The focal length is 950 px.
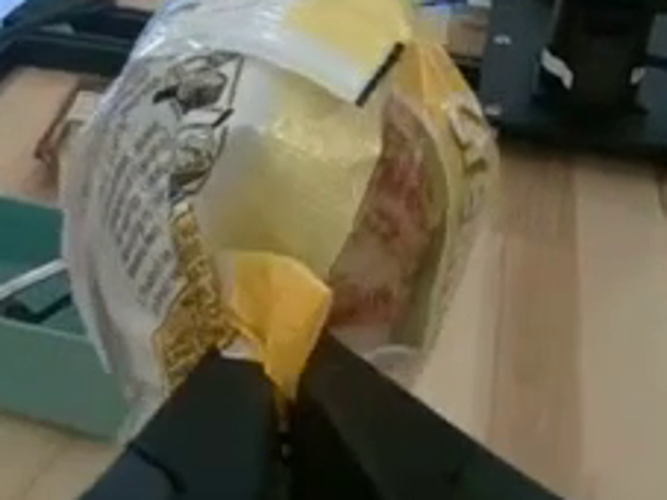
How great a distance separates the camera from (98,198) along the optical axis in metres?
0.109

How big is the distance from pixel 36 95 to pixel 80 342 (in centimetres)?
31.1

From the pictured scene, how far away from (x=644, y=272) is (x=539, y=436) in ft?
0.442

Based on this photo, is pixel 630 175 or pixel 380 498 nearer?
pixel 380 498

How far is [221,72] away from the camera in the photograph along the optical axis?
0.348ft

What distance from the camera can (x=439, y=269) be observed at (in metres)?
0.125

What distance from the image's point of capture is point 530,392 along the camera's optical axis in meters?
0.411

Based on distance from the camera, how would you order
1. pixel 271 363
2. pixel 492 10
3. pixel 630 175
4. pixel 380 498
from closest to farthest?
pixel 380 498
pixel 271 363
pixel 630 175
pixel 492 10

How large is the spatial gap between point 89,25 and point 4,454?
0.378m

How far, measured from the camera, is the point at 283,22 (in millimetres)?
111

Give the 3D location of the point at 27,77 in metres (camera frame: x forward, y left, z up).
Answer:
(0.599, 0.201, 0.112)

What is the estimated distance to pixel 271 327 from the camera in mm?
97

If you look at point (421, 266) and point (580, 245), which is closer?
point (421, 266)

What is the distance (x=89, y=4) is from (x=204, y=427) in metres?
0.632

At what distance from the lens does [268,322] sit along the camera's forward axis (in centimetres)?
9.8

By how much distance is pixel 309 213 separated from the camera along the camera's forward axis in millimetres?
104

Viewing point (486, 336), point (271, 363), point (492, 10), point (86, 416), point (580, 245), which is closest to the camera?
point (271, 363)

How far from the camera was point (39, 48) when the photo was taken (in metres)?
0.614

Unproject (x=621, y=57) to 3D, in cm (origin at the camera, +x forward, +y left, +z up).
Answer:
(54.9, -15.6, 10.7)

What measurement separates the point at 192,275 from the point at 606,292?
0.398m

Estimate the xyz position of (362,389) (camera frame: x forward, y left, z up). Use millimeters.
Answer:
(89, -2, -13)

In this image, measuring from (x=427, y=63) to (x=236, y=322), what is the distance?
4.7cm

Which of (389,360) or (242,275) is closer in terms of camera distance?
(242,275)
